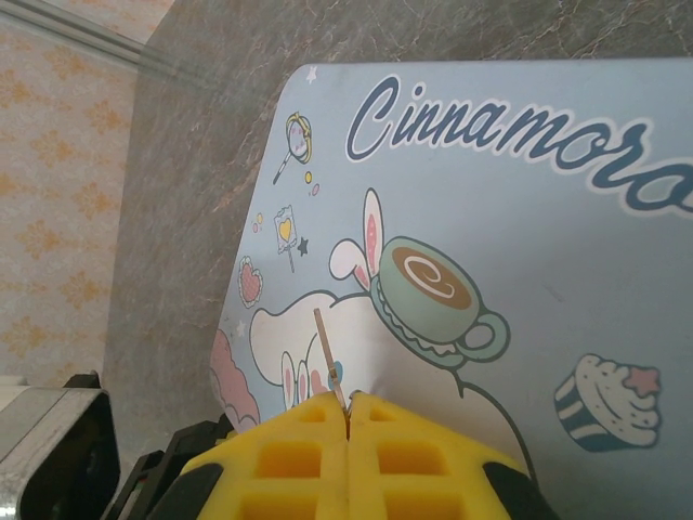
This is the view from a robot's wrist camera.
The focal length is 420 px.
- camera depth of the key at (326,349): 4.6 in.
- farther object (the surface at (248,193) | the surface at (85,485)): The surface at (248,193).
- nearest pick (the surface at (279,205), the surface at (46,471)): The surface at (46,471).
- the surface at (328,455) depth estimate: 2.6 in.
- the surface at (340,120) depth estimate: 4.9 in.
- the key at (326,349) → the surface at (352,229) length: 1.3 in.
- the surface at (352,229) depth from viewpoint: 4.5 in.
